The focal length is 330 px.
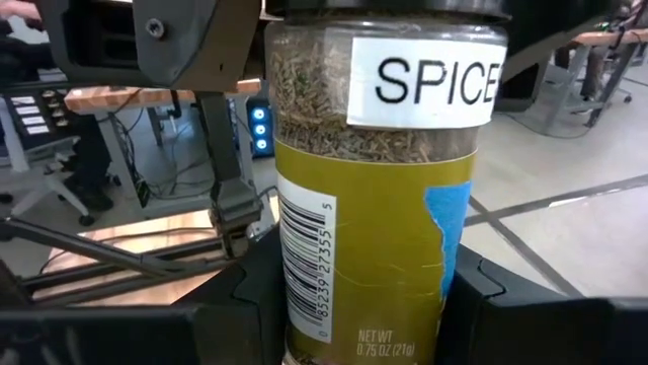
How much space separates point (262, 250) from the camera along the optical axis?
0.082 metres

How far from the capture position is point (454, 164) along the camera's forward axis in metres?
0.060

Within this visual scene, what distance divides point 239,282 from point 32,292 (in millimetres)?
715

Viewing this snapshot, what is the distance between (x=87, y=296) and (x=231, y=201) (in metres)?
0.303

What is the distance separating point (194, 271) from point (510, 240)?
1.869 meters

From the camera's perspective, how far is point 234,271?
7.2 centimetres

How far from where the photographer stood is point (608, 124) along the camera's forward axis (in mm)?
3154

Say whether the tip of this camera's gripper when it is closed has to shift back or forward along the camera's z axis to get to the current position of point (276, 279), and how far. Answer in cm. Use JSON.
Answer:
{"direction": "back", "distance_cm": 3.2}

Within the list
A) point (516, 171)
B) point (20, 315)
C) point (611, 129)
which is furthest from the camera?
point (611, 129)

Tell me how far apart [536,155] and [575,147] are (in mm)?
433

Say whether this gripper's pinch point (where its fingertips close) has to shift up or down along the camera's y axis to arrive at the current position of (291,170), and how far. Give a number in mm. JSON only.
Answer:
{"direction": "up", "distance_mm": 20}

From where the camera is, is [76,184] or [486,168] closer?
[76,184]

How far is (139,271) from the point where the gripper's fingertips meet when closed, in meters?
0.581

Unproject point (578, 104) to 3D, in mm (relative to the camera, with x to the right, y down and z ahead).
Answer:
(2364, -692, 3011)

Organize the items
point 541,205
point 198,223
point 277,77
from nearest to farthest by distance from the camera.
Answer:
point 277,77, point 198,223, point 541,205

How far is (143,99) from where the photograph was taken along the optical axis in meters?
1.377

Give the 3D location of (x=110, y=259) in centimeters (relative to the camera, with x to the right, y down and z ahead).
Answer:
(-34.5, 12.9, 53.5)

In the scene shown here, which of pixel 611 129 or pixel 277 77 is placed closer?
pixel 277 77

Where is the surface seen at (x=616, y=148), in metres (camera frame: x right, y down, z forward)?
(2.506, -0.269, 2.786)

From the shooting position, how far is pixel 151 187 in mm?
2036

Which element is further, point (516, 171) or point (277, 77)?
point (516, 171)

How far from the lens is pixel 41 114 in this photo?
1384 mm

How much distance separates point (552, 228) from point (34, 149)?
276.8 centimetres

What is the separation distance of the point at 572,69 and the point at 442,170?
3.467 meters

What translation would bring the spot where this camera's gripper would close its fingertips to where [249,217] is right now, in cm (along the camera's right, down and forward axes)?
(-13.6, 4.6, 46.1)

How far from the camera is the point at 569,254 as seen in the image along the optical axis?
1.820 meters

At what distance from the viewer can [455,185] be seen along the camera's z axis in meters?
0.062
